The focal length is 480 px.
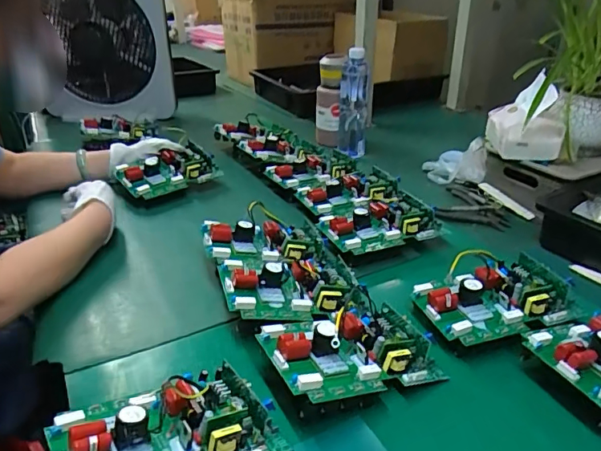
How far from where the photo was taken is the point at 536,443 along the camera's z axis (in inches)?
19.23

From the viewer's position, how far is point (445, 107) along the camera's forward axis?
153.5 centimetres

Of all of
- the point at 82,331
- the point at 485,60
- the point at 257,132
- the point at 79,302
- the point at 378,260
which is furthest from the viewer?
the point at 485,60

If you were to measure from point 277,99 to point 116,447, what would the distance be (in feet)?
4.182

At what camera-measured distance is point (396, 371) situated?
48.4 cm

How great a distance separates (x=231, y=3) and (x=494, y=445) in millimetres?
1825

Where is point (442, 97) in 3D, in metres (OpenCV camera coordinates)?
(0.472, -0.425, 1.608)

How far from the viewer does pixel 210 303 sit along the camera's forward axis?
618mm

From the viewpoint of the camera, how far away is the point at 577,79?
2.909 feet

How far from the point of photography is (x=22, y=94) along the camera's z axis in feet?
4.369

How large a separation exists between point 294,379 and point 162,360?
0.178m

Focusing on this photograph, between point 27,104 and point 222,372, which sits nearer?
point 222,372

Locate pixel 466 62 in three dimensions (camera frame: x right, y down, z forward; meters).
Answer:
(0.528, -0.519, 1.538)

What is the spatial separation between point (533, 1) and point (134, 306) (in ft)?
5.131

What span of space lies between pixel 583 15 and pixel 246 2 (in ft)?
3.933

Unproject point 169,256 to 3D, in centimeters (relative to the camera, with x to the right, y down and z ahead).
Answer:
(-19.6, 4.6, 72.4)

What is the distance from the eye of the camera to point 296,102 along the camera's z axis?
4.758 feet

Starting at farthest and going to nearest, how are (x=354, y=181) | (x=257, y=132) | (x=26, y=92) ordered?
(x=26, y=92), (x=257, y=132), (x=354, y=181)

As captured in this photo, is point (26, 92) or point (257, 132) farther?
point (26, 92)

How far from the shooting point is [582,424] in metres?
0.488

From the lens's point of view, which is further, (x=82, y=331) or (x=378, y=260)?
(x=378, y=260)

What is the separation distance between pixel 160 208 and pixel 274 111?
687mm

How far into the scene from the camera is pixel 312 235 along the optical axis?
28.46 inches
